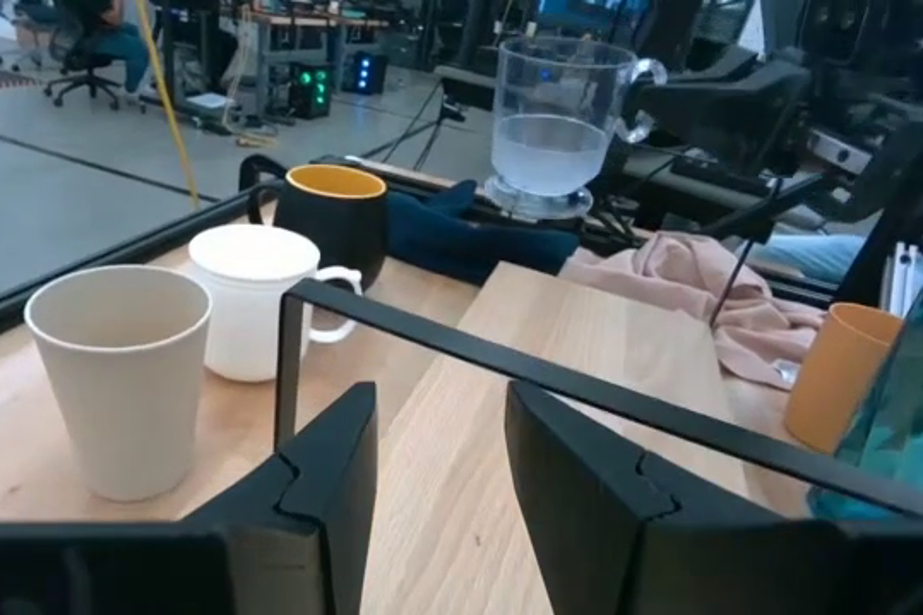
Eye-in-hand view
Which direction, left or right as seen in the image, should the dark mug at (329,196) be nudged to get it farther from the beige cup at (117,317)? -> right
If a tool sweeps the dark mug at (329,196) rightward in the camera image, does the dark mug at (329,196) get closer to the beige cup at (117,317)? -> no
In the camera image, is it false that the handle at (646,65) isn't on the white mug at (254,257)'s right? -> yes
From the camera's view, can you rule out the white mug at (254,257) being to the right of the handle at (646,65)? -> yes
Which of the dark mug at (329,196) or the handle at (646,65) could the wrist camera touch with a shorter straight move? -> the handle
